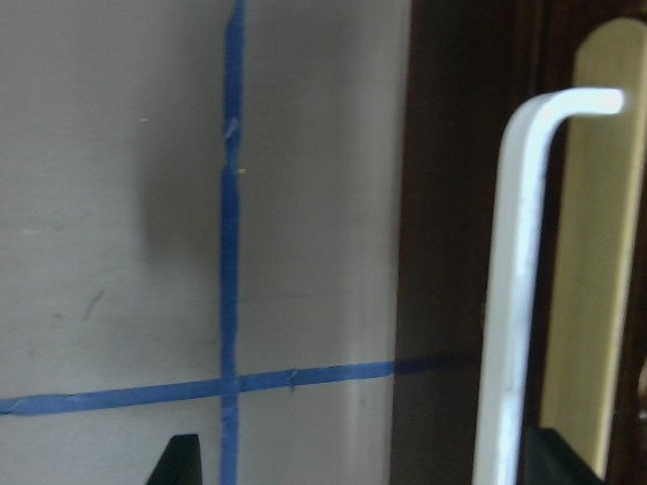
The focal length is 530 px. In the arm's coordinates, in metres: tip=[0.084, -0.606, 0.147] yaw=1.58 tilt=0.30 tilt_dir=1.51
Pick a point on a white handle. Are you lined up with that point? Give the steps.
White handle: at (536, 121)
Where the gripper would land: (263, 320)
Offset right in the picture ~ 0.053 m
Offset up in the picture ~ 0.094 m
Picture right, in the arm's axes = (cos(yaw), sin(yaw)) = (cos(1.58), sin(1.58)) = (-0.009, 1.000)
Picture up, in the arm's axes = (-sin(yaw), cos(yaw)) = (-1.000, -0.009)
Move = offset right * picture right + offset up * picture up = 0.053 * (-0.009, 1.000) + 0.094 * (-1.000, -0.009) = (-0.094, 0.052) m
New position = tip + move = (0.084, -0.606) + (-0.094, 0.052) = (-0.010, -0.554) m
Length of the move = sqrt((-0.094)**2 + 0.052**2) = 0.107 m
Lined up (within 0.02 m)? 0.107 >= 0.02, so no
